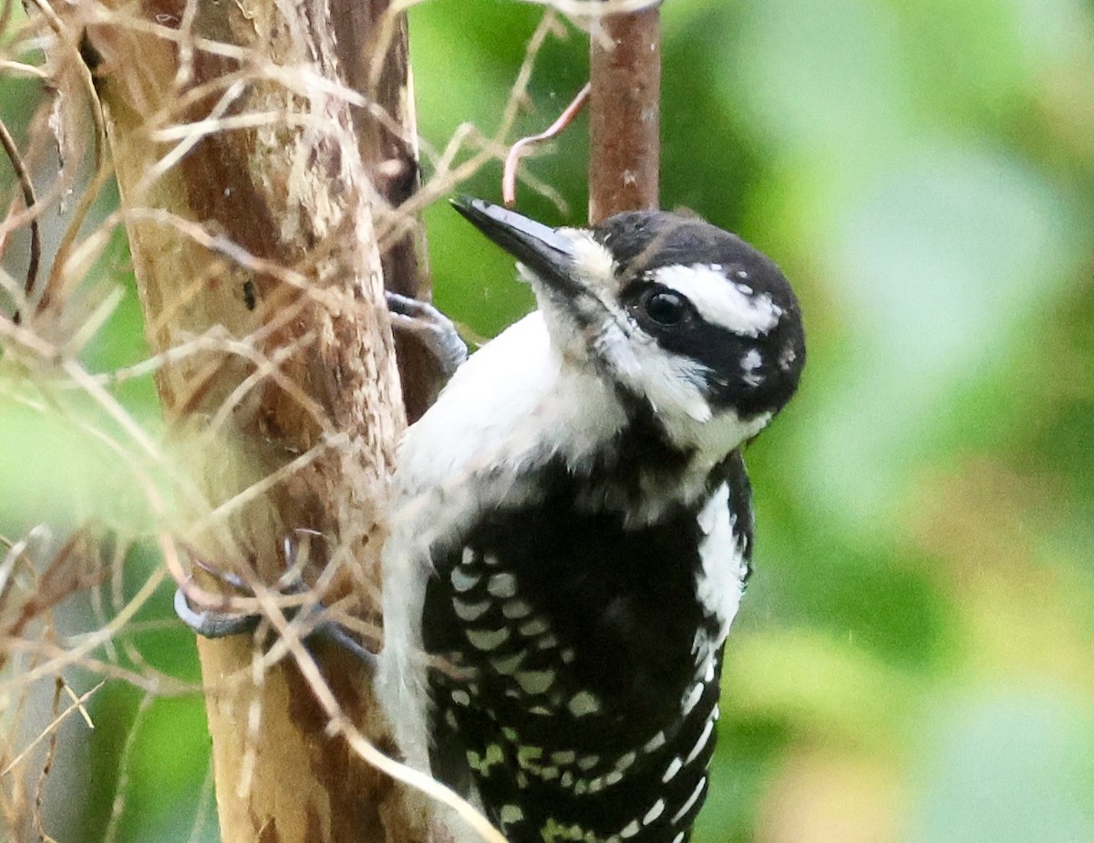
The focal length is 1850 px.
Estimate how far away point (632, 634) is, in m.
0.328
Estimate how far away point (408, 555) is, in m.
0.322
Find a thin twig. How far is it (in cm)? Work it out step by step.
Pixel: (537, 139)
Edges: (501, 198), (589, 84)
Span in the image = sqrt((589 - 501)**2 + (198 - 84)**2) = 144 px
Actual span ~ 2.4 cm
Distance from the camera = focal length * actual span / span in the image = 1850 * 2.4 / 144 = 30.8 cm
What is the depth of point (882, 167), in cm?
39.8
